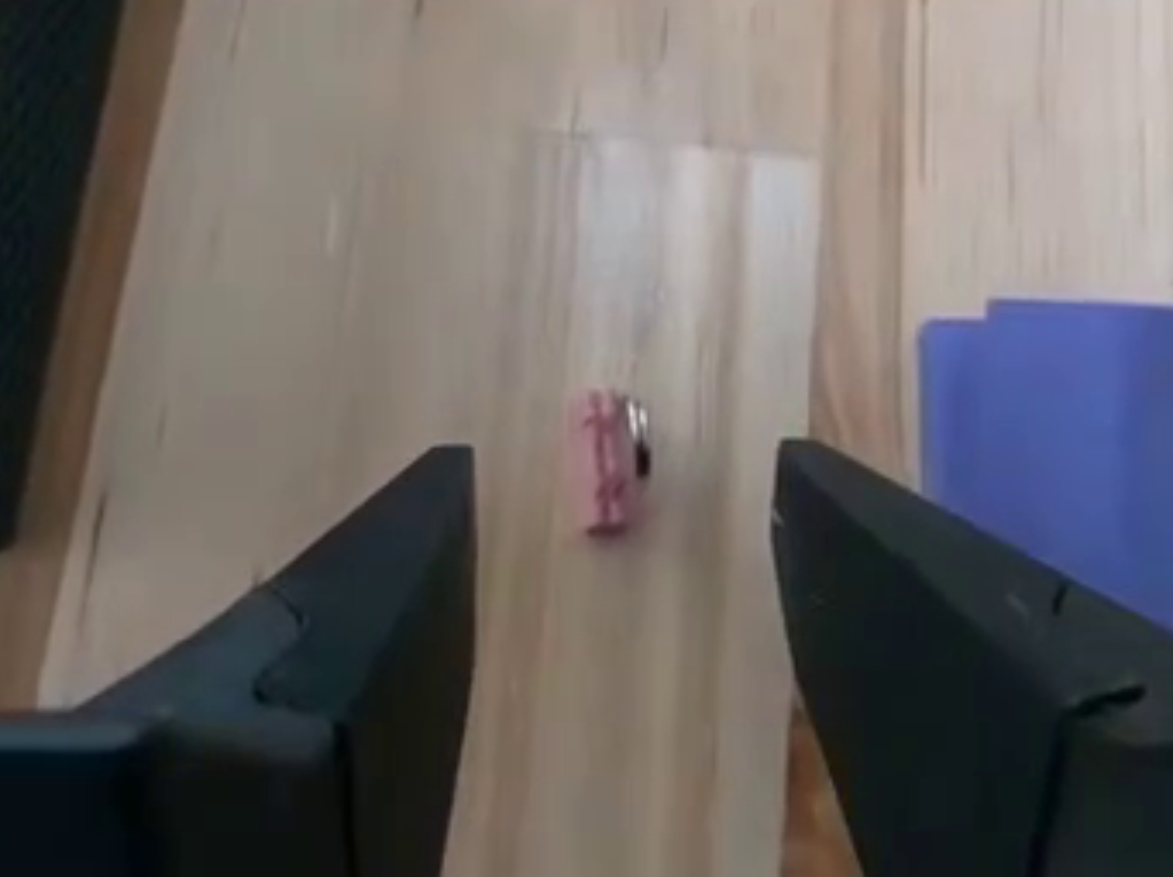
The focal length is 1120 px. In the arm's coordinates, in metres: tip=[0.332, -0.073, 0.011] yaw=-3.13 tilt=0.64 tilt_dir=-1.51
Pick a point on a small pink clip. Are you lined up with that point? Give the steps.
Small pink clip: at (607, 466)
Spot straight below the gripper: (635, 523)
Offset right in the image: about -0.003 m
Offset up in the image: about 0.007 m
Image right, in the arm's axes = (cos(yaw), sin(yaw)) = (cos(-3.13), sin(-3.13)) = (-1.000, -0.012)
Image up, in the arm's axes = (-sin(yaw), cos(yaw)) = (0.012, -1.000)
Move = offset right * image right + offset up * image up = -0.003 * (-1.000, -0.012) + 0.007 * (0.012, -1.000) = (0.003, -0.007) m
New position = tip + move = (0.332, -0.073) + (0.003, -0.007) = (0.335, -0.080) m
Length of the move = sqrt(0.003^2 + (-0.007)^2) = 0.008 m
Lined up (within 0.02 m)? 0.008 < 0.02, so yes
